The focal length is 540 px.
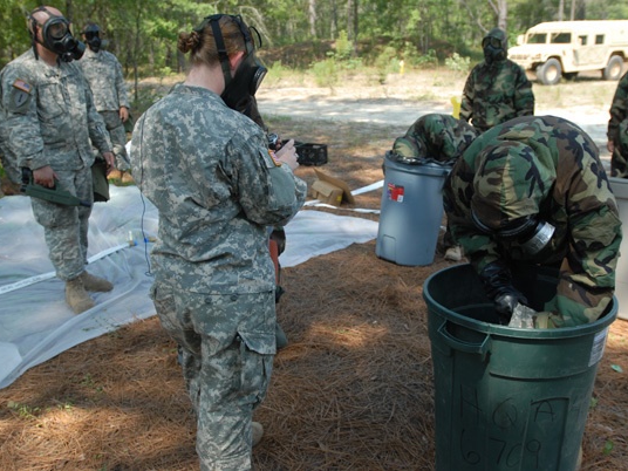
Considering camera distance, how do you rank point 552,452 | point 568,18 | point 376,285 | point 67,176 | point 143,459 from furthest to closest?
point 568,18 → point 376,285 → point 67,176 → point 143,459 → point 552,452

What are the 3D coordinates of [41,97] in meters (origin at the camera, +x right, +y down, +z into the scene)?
(-1.76, -0.89, 3.48)

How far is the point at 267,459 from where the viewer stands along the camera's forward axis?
252cm

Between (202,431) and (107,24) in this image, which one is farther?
(107,24)

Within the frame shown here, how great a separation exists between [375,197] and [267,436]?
179 inches

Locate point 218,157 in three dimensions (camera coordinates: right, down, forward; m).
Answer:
(-0.29, -0.24, 1.66)

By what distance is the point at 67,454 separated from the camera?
8.30ft

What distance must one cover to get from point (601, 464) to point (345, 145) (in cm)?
799

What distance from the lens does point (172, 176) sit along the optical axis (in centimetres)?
175

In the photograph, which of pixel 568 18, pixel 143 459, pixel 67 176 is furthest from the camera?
pixel 568 18

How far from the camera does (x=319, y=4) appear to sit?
39.2 metres

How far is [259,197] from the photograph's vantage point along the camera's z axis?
68.0 inches

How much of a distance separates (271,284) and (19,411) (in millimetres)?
1806

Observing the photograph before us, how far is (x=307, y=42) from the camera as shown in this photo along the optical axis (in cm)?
3090

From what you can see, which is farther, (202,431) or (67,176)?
(67,176)

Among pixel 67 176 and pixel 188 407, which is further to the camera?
pixel 67 176

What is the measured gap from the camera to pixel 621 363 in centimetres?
326

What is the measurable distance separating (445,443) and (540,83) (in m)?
19.6

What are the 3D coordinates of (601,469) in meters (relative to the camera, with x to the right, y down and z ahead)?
(1.27, 1.04, 2.42)

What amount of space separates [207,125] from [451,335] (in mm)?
1077

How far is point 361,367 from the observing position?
10.5 feet

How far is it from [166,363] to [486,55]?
4893 millimetres

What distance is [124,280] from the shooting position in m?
4.34
